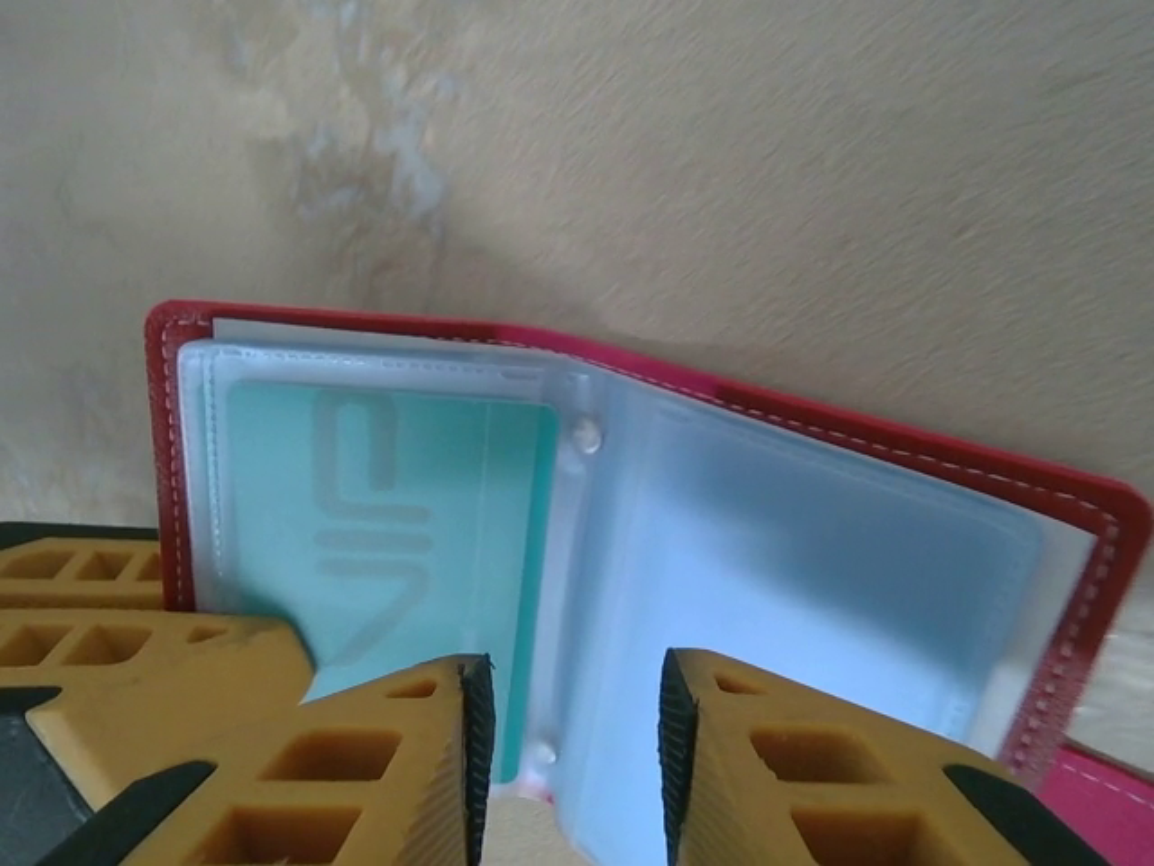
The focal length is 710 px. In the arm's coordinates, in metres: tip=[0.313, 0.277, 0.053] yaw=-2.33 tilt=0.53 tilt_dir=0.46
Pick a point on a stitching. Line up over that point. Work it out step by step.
Stitching: pixel (1095, 780)
Spot straight below the gripper: (672, 577)
Gap right in the image ≈ 0.064 m
Gap up in the image ≈ -0.021 m
Image right, in the arm's axes = (cos(yaw), sin(yaw)) = (cos(-2.33), sin(-2.33)) = (-0.688, -0.725)
Image up, in the arm's axes = (-sin(yaw), cos(yaw)) = (0.725, -0.688)
Move = gap right × image right + gap up × image up = 0.064 × (-0.688, -0.725) + (-0.021) × (0.725, -0.688) = (-0.059, -0.032) m
New position = tip + move = (0.313, 0.277) + (-0.059, -0.032) = (0.254, 0.245) m
Distance to move = √((-0.059)² + (-0.032)²) = 0.067 m
Lined up to begin with (within 0.02 m)? 0.067 ≥ 0.02, so no
